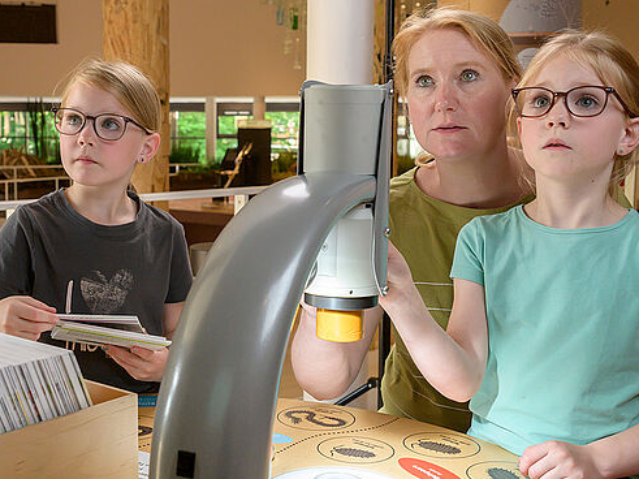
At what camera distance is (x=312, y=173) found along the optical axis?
3.11 ft

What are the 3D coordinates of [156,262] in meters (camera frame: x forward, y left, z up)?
(1.95, 0.33, -0.05)

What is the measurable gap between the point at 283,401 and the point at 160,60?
3.35 metres

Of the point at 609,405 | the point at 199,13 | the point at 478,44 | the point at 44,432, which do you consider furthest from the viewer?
the point at 199,13

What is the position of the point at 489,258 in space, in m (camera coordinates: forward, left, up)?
(1.50, -0.26, -0.03)

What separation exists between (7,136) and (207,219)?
869 cm

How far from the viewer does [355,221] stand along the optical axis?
3.21ft

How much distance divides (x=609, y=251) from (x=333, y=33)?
137 centimetres

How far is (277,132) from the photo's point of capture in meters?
14.5

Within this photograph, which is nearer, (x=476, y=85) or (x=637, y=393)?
(x=637, y=393)

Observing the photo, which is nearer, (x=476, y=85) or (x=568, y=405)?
(x=568, y=405)

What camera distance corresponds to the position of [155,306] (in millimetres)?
1921

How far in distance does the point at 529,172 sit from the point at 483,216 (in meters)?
0.21

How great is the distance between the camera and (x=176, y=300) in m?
1.99

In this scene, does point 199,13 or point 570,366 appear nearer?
point 570,366

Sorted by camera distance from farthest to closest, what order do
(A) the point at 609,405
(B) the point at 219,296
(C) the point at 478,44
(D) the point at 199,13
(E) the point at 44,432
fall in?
1. (D) the point at 199,13
2. (C) the point at 478,44
3. (A) the point at 609,405
4. (E) the point at 44,432
5. (B) the point at 219,296

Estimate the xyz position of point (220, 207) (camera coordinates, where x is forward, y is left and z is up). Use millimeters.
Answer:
(6419, 660, 212)

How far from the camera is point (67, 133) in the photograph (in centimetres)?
179

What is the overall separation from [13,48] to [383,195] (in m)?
12.5

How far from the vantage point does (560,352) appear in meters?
1.42

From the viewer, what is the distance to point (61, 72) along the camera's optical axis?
1266 cm

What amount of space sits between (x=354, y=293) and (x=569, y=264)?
1.93 feet

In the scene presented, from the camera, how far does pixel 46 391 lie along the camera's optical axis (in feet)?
3.33
